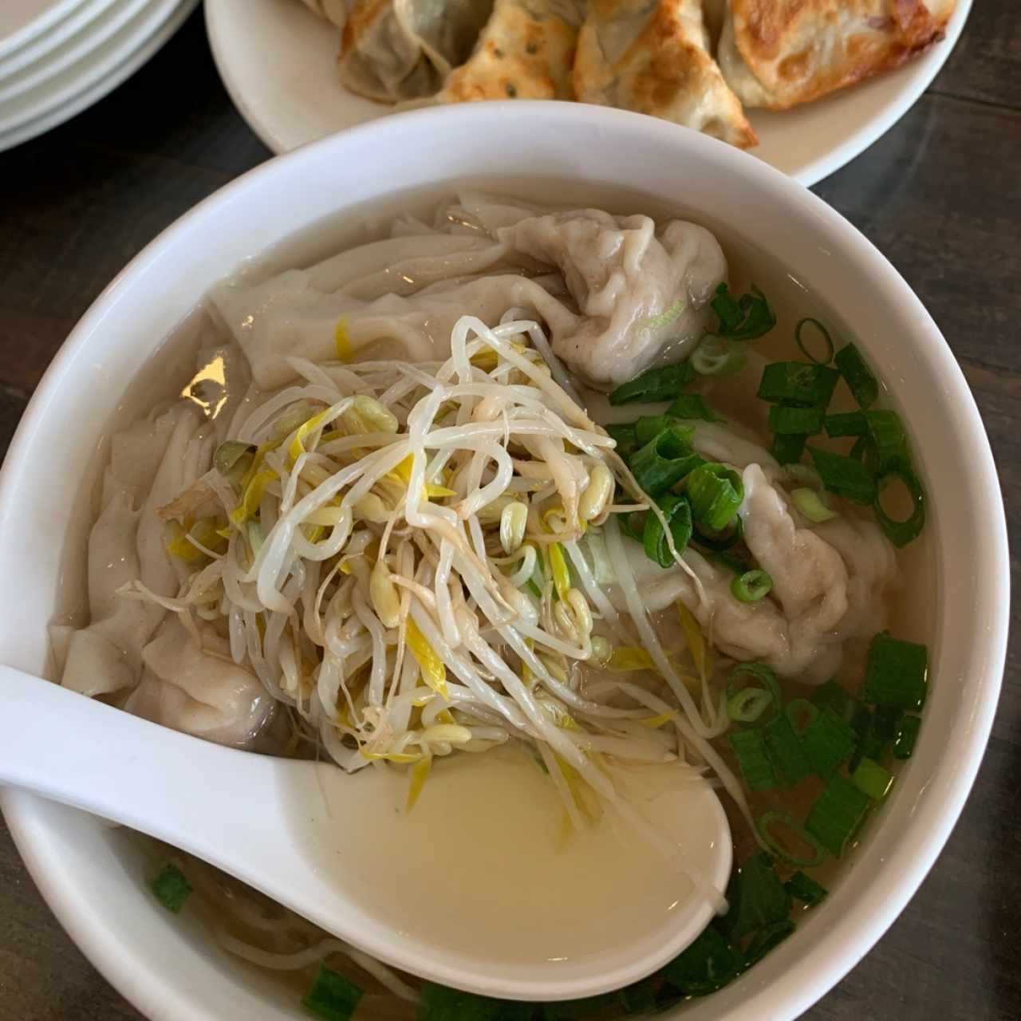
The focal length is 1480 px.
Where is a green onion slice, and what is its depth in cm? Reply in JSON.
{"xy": [653, 385], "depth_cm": 27.9}
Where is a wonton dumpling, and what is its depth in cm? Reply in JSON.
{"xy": [626, 287], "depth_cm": 27.2}
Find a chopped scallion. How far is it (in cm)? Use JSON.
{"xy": [917, 499], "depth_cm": 26.1}
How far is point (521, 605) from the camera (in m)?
0.25
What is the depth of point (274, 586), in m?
0.25
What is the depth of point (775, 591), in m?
0.26
